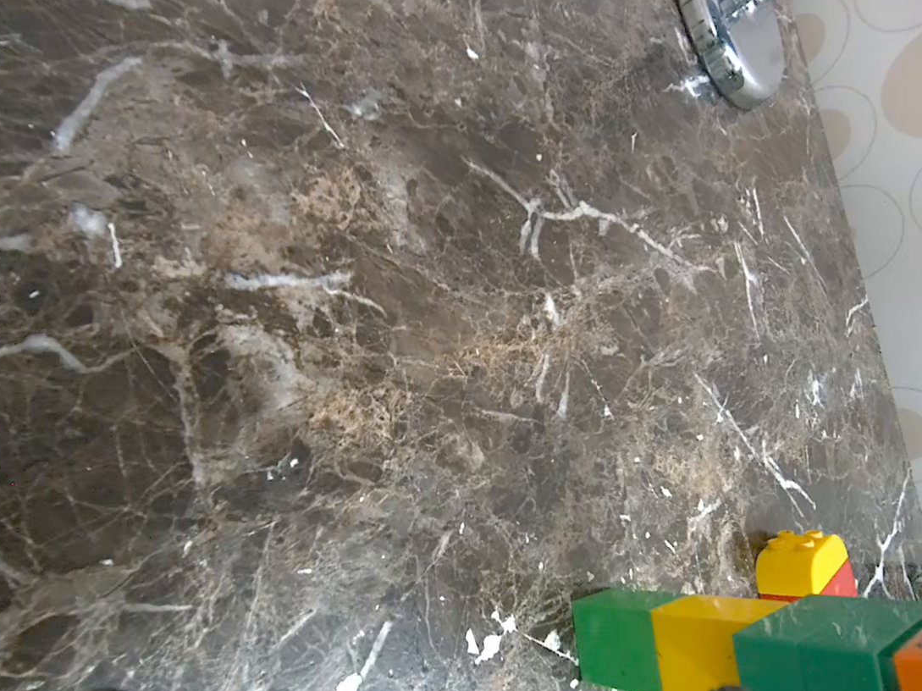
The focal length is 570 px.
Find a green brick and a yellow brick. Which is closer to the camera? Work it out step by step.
Green brick: at (615, 643), depth ≈ 23.4 cm
Yellow brick: at (802, 561), depth ≈ 33.8 cm
Depths: 23.4 < 33.8
Answer: green brick
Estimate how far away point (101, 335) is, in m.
0.158
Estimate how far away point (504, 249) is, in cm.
26.5
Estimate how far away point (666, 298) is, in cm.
34.6
